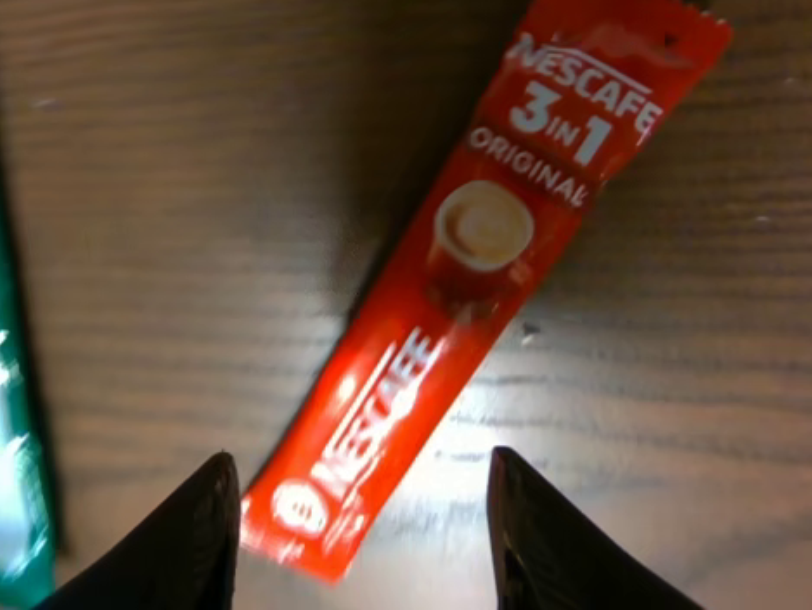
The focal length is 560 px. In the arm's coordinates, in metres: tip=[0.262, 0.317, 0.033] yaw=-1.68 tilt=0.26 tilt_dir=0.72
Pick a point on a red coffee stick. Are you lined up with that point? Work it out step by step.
Red coffee stick: at (615, 47)
Spot straight below the gripper: (382, 416)
Offset right in the image ≈ 0.041 m
Offset up in the image ≈ 0.076 m
Image right, in the arm's axes = (cos(yaw), sin(yaw)) = (cos(-1.68), sin(-1.68)) = (-0.109, -0.994)
Image up, in the arm's axes = (-sin(yaw), cos(yaw)) = (0.994, -0.109)
Move = offset right × image right + offset up × image up = 0.041 × (-0.109, -0.994) + 0.076 × (0.994, -0.109) = (0.071, -0.049) m
Target = tip + move = (0.262, 0.317) + (0.071, -0.049) = (0.333, 0.268) m
Distance to move = √(0.071² + (-0.049)²) = 0.086 m
Lined up (within 0.02 m)? 0.086 ≥ 0.02, so no
